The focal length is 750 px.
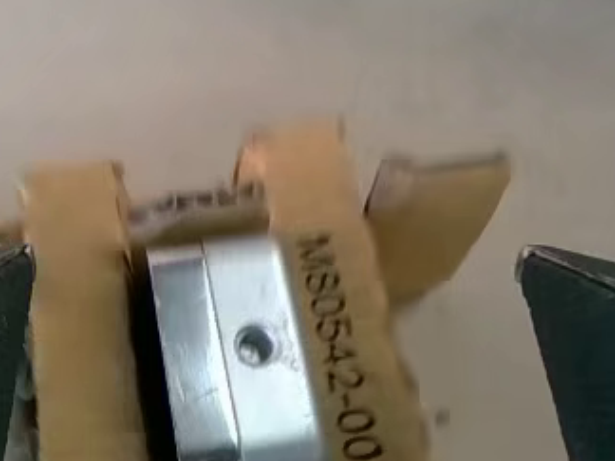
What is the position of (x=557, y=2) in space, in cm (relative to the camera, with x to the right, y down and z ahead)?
(6.6, -6.1, 20.8)

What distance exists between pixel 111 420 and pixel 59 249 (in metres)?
0.029

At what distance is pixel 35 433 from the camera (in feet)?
0.347

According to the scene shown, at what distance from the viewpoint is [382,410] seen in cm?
11.7

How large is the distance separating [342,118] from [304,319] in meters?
0.072

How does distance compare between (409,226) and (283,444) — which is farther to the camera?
(409,226)

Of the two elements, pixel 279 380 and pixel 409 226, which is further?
pixel 409 226

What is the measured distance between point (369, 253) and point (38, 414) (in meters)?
0.059

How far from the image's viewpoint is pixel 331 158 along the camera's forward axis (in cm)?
13.4

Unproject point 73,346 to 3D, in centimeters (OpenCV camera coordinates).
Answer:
(-3.6, 1.8, 11.3)

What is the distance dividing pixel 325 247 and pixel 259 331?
0.076 ft

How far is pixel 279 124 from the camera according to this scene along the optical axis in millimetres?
177

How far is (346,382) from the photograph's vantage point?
11.8cm

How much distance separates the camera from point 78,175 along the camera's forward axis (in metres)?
0.125

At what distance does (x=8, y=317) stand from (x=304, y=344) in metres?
0.043

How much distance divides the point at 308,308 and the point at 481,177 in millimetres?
39

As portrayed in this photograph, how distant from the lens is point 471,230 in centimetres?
14.5

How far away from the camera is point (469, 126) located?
0.185 metres

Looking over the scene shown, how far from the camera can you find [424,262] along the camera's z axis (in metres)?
0.148

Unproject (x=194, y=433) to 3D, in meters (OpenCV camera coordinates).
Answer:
(-0.016, 0.028, 0.103)
